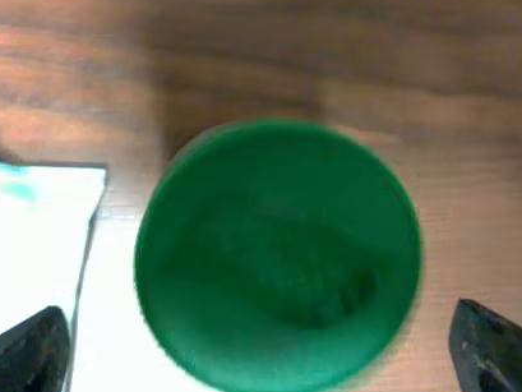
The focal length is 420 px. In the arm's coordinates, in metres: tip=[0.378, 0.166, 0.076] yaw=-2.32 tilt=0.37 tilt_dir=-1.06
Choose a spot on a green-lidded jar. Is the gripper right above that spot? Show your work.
Green-lidded jar: at (277, 255)
Where the gripper would land: (252, 341)
Offset right in the image ≈ 0.006 m
Offset up in the image ≈ 0.020 m
Image right, in the arm's axes = (cos(yaw), sin(yaw)) = (cos(-2.32), sin(-2.32)) = (-0.681, -0.732)
Image up, in the arm's axes = (-sin(yaw), cos(yaw)) = (0.732, -0.681)
Move = offset right × image right + offset up × image up = 0.006 × (-0.681, -0.732) + 0.020 × (0.732, -0.681) = (0.011, -0.018) m
Goal = tip + move = (0.378, 0.166) + (0.011, -0.018) = (0.389, 0.148) m
Length of the move = √(0.011² + (-0.018)²) = 0.021 m
Lined up (within 0.02 m)? 0.021 ≥ 0.02, so no
